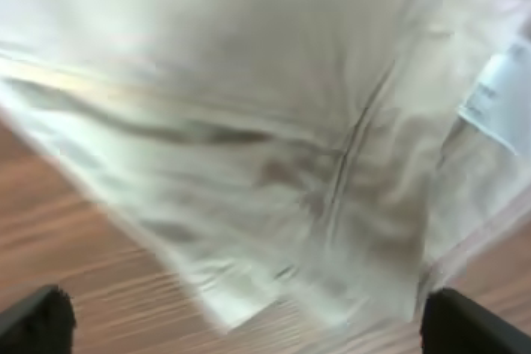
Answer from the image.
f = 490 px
how far forward must the claw go to be level with the cloth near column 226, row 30
Answer in cm. Round it. Use a full sentence.
Measured along the approach axis, the fingertips are short of the cloth by 16 centimeters.
From the wrist cam's point of view, where is the cloth relative to the gripper's aim, horizontally and vertically in cm? Round it. Use a full sentence.
Relative to where the gripper currently aims, the cloth lies 1 centimeter to the left and 2 centimeters up.
